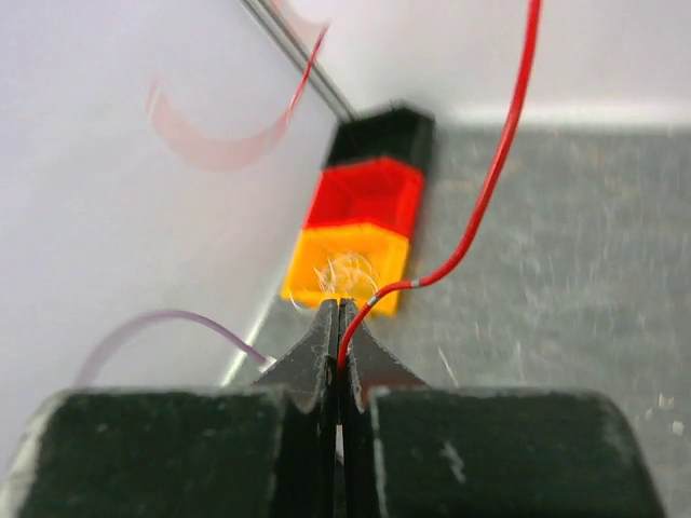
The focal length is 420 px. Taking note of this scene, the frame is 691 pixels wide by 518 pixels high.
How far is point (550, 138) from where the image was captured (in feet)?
1.995

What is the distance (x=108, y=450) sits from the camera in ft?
0.102

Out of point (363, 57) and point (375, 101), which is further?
point (375, 101)

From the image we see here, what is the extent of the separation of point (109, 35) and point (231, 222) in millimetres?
335

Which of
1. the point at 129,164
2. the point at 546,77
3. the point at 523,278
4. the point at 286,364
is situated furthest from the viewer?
the point at 129,164

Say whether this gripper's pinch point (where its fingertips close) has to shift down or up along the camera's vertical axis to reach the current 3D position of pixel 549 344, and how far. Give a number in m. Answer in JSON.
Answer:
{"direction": "down", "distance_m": 0.081}

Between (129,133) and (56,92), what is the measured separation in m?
0.099

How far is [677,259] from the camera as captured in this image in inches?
17.83

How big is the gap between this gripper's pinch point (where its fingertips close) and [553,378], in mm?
415

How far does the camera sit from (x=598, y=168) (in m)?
0.548

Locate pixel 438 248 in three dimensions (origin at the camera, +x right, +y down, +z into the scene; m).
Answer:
(0.143, -0.016, 0.634)

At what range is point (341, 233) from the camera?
0.648 metres

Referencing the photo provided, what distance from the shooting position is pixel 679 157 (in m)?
0.497

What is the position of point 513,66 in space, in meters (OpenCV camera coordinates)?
(0.240, -0.273, 0.591)

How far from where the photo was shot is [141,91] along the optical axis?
62.4 centimetres

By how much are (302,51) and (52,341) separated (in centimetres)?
64.0

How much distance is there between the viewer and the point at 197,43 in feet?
2.189

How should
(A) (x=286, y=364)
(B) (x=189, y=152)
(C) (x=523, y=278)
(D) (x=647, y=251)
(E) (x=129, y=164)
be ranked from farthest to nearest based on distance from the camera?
(B) (x=189, y=152) → (E) (x=129, y=164) → (C) (x=523, y=278) → (D) (x=647, y=251) → (A) (x=286, y=364)

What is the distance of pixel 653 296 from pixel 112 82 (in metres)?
0.738

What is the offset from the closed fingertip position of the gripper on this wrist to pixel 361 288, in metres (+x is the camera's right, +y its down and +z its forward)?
(0.030, 0.028, 0.523)

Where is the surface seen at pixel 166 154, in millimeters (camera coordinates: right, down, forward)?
(-281, -167, 669)

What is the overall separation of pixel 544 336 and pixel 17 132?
70.0 centimetres

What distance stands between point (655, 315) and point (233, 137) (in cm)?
66.6

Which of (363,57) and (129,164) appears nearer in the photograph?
(129,164)

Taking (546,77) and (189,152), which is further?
(189,152)

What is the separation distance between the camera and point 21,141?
0.535m

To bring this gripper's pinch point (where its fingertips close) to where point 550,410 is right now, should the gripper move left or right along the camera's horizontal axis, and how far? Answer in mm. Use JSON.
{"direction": "right", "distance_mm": 18}
